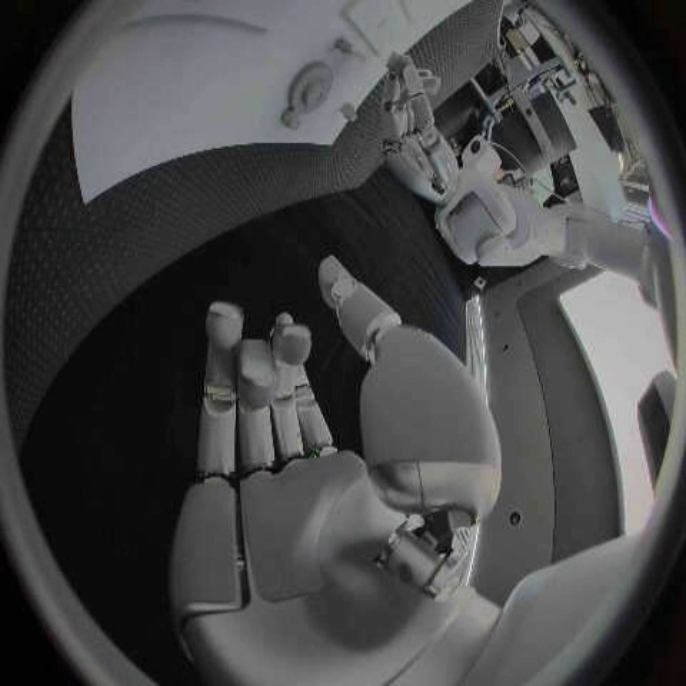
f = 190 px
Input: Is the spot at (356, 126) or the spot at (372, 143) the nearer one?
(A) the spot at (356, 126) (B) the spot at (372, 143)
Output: (A) the spot at (356, 126)
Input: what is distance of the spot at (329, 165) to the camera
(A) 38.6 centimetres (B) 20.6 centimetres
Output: (A) 38.6 centimetres
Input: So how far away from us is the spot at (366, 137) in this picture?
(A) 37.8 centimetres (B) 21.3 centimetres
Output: (A) 37.8 centimetres
